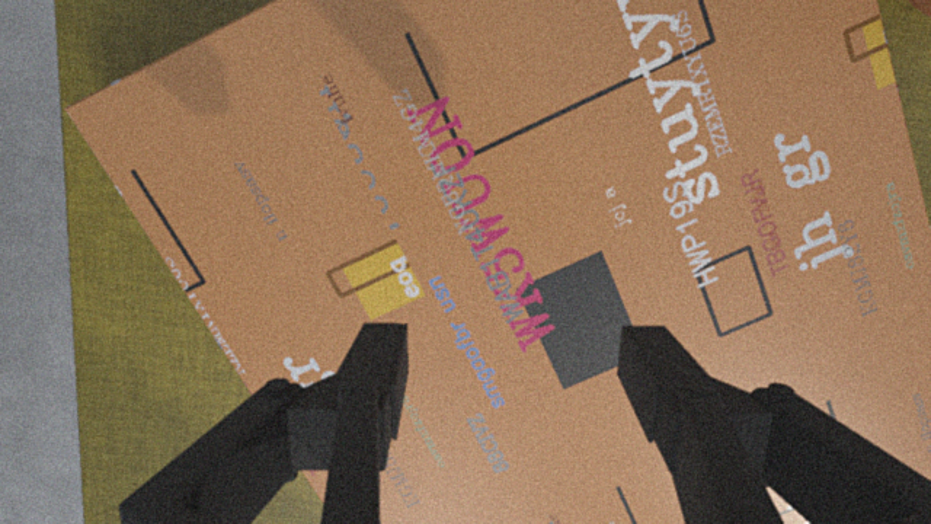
> distance from fingertips to the box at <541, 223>?
63 mm
> distance from fingertips to the spot at <296, 246>?
88 mm
> distance from fingertips to the spot at <930, 352>?
172 mm
> distance from fingertips to the spot at <757, 31>?
124 mm
